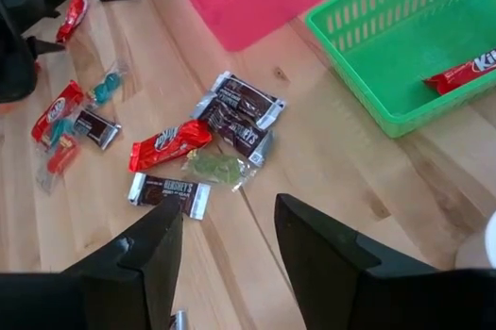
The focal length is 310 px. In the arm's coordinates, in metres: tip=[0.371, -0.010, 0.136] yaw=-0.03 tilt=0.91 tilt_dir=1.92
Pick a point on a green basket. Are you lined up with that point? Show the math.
Green basket: at (396, 36)
Spot straight below the gripper: (304, 262)
Offset right in the image ~ 0.100 m
Offset up in the image ~ 0.173 m
Image right, in the arm's axes = (cos(yaw), sin(yaw)) = (cos(-0.03), sin(-0.03)) = (1.000, -0.030)
Image up, in the arm's axes = (-sin(yaw), cos(yaw)) = (0.030, 1.000)
Move = offset right * image right + offset up * image up = 0.100 * (1.000, -0.030) + 0.173 * (0.030, 1.000) = (0.105, 0.170) m
Target = tip + move = (0.371, -0.010) + (0.105, 0.170) = (0.476, 0.160) m
Length of the move = sqrt(0.105**2 + 0.170**2) = 0.200 m
Lined up (within 0.02 m)? 0.200 >= 0.02, so no
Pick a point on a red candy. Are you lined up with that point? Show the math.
Red candy: at (169, 145)
Spot straight below the gripper: (304, 262)
Offset right in the image ~ -0.104 m
Offset up in the image ~ 0.108 m
Image right, in the arm's axes = (cos(yaw), sin(yaw)) = (cos(-0.03), sin(-0.03)) = (1.000, -0.030)
Image up, in the arm's axes = (-sin(yaw), cos(yaw)) = (0.030, 1.000)
Move = offset right * image right + offset up * image up = -0.104 * (1.000, -0.030) + 0.108 * (0.030, 1.000) = (-0.101, 0.111) m
Target = tip + move = (0.371, -0.010) + (-0.101, 0.111) = (0.270, 0.101) m
Length of the move = sqrt((-0.101)**2 + 0.111**2) = 0.150 m
Lined up (within 0.02 m)? 0.150 >= 0.02, so no
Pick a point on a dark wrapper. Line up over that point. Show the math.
Dark wrapper: at (150, 188)
Spot straight below the gripper: (304, 262)
Offset right in the image ~ -0.129 m
Offset up in the image ~ 0.073 m
Image right, in the arm's axes = (cos(yaw), sin(yaw)) = (cos(-0.03), sin(-0.03)) = (1.000, -0.030)
Image up, in the arm's axes = (-sin(yaw), cos(yaw)) = (0.030, 1.000)
Move = offset right * image right + offset up * image up = -0.129 * (1.000, -0.030) + 0.073 * (0.030, 1.000) = (-0.127, 0.077) m
Target = tip + move = (0.371, -0.010) + (-0.127, 0.077) = (0.244, 0.067) m
Length of the move = sqrt((-0.127)**2 + 0.077**2) = 0.149 m
Lined up before the move (within 0.02 m)? 0.149 >= 0.02, so no
